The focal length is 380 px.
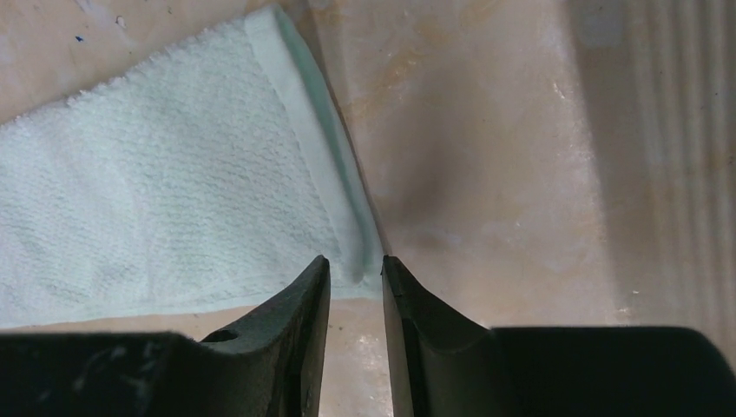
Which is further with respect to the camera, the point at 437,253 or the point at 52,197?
the point at 52,197

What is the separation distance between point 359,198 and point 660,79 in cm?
10.8

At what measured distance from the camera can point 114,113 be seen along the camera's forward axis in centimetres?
16.1

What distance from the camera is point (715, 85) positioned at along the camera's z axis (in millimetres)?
109

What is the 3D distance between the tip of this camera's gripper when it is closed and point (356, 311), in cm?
4.7

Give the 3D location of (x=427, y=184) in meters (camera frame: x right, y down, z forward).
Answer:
(0.023, -0.010, 0.147)

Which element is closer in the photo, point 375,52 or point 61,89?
point 375,52

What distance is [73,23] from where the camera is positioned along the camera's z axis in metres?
0.16

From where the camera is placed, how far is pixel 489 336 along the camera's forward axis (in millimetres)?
40

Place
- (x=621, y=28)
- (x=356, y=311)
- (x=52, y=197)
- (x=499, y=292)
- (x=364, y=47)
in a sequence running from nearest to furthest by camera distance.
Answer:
1. (x=621, y=28)
2. (x=364, y=47)
3. (x=499, y=292)
4. (x=356, y=311)
5. (x=52, y=197)

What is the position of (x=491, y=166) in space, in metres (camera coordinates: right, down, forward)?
(0.045, -0.016, 0.137)

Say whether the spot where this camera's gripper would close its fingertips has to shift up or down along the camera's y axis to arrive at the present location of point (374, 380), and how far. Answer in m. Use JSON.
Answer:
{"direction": "down", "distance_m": 0.072}

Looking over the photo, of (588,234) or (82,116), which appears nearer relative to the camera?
(588,234)

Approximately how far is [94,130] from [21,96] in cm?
5.8

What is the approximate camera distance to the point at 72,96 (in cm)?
17.3

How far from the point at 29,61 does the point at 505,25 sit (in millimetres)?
213

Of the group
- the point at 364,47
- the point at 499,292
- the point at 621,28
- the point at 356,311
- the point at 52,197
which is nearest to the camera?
the point at 621,28

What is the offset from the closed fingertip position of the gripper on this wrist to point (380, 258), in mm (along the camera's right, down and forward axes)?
(9, 0, 16)

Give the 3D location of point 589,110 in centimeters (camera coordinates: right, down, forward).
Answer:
(7.2, -3.3, 12.1)

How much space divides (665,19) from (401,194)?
0.10 meters

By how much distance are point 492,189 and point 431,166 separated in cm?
2.4

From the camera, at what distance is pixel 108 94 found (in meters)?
0.16

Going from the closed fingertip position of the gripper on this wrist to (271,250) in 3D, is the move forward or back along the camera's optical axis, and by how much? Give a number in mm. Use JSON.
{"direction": "forward", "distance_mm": 33}

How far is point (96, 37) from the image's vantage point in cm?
16.0

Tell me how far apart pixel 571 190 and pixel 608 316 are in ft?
0.19

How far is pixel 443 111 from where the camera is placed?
13.4cm

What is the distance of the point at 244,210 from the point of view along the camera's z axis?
0.571 feet
